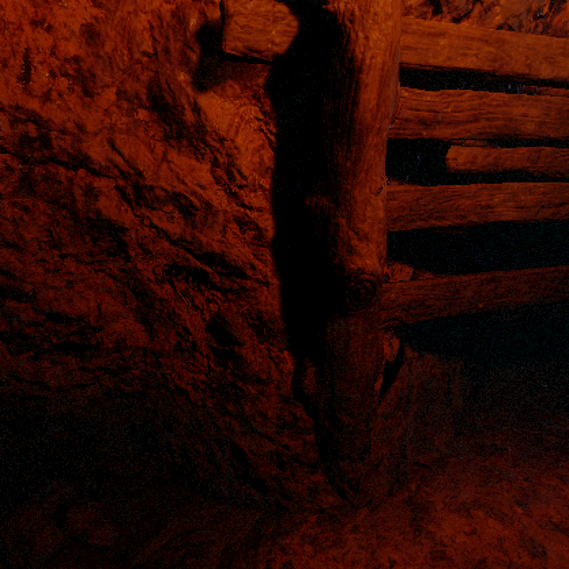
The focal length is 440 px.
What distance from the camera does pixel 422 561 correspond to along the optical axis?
2.01 meters

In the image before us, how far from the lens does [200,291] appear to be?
223 cm

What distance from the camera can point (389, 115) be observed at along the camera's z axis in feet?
6.02

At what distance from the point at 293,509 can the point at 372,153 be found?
1.67 m

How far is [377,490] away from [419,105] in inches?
76.2

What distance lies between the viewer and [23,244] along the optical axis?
195 centimetres

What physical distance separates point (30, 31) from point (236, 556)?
2.42 m

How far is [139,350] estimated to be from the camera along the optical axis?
2.31 meters

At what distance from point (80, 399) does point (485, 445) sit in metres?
2.42

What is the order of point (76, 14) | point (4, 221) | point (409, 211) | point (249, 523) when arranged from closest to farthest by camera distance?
point (76, 14)
point (4, 221)
point (249, 523)
point (409, 211)

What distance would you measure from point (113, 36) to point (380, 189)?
4.52 ft

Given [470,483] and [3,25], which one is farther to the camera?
[470,483]

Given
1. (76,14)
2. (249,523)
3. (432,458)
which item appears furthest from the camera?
(432,458)

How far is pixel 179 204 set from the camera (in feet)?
6.81

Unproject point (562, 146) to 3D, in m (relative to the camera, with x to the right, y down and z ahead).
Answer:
(2.04, -1.05, 3.46)

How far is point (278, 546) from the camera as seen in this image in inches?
79.2

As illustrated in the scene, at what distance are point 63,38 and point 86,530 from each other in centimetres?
219

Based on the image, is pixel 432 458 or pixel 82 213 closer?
pixel 82 213

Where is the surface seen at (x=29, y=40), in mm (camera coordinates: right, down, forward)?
(-1082, -1039, 1637)

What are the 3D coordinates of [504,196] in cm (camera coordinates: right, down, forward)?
(124, -52, 267)

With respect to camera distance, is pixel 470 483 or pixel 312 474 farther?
pixel 470 483

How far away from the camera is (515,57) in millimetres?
2417

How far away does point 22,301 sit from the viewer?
6.71 feet
